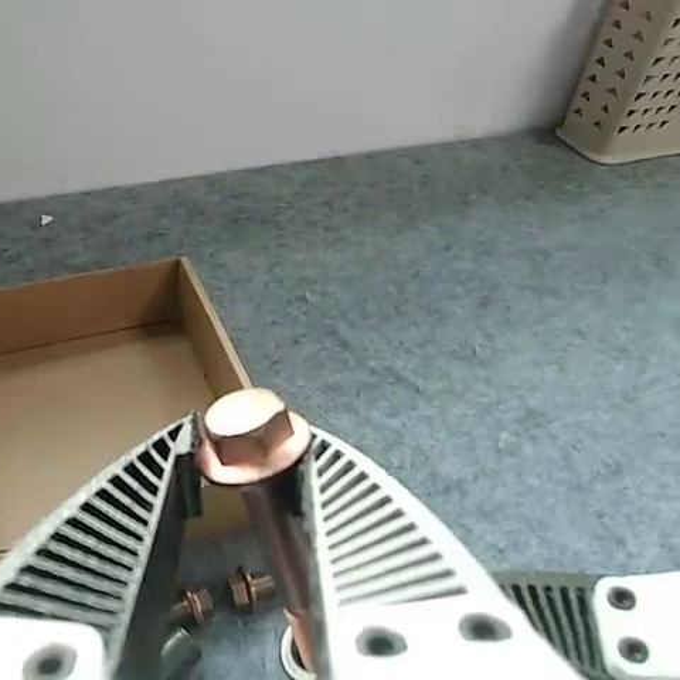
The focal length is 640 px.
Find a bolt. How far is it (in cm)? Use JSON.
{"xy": [247, 588], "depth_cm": 27.8}
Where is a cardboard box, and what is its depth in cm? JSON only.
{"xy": [37, 381], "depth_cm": 36.1}
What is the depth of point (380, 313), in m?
0.427
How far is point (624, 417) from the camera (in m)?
0.382
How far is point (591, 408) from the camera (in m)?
0.384
